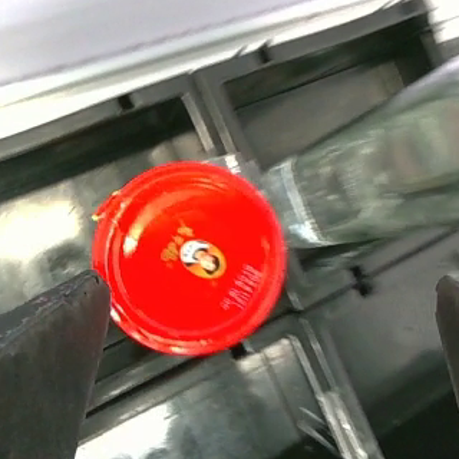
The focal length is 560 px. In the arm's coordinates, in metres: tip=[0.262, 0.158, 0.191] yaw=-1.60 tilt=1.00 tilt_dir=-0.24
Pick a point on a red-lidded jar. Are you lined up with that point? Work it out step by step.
Red-lidded jar: at (190, 256)
Spot straight below the gripper: (235, 286)
Gap right in the picture ≈ -0.015 m
Gap up in the picture ≈ 0.010 m
Picture right, in the arm's axes = (cos(yaw), sin(yaw)) = (cos(-1.60), sin(-1.60)) = (-0.029, -1.000)
Picture up, in the arm's axes = (-sin(yaw), cos(yaw)) = (1.000, -0.029)
Move = gap right × picture right + gap up × picture up = -0.015 × (-0.029, -1.000) + 0.010 × (1.000, -0.029) = (0.010, 0.015) m
New position = tip + move = (0.262, 0.158) + (0.010, 0.015) = (0.272, 0.173) m
Distance to move = √(0.010² + 0.015²) = 0.018 m
Lined up (within 0.02 m)? 0.018 < 0.02, so yes
